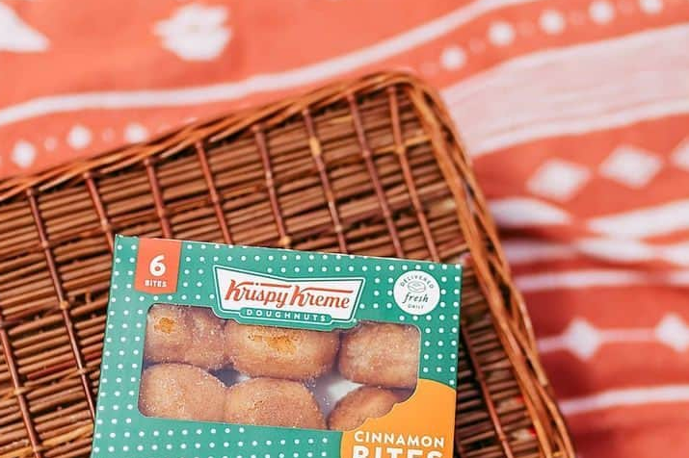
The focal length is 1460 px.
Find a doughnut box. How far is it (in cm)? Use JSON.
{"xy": [278, 367], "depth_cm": 71.3}
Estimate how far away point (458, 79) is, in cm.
90.8
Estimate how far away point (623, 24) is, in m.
0.921
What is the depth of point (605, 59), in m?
0.916
